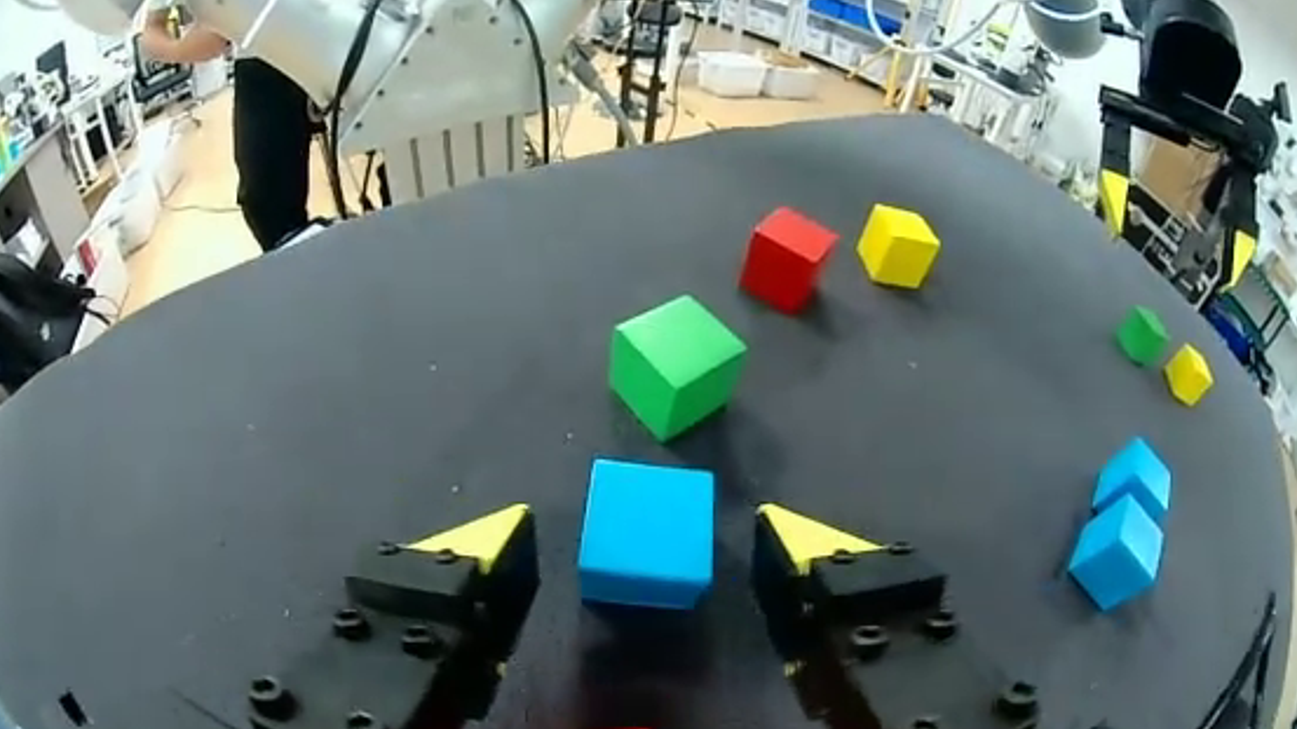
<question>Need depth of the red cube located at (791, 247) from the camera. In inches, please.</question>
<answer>Somewhere near 8 in.</answer>
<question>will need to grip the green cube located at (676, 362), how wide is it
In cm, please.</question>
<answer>Just about 4 cm.</answer>
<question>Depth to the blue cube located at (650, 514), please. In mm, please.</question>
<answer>I'd say 108 mm.</answer>
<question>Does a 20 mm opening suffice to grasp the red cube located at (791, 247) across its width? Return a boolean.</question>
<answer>False</answer>
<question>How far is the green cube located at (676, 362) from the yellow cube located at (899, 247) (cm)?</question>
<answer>That's roughly 15 cm.</answer>
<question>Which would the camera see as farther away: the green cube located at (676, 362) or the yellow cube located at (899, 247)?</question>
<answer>The yellow cube lies farther out.</answer>
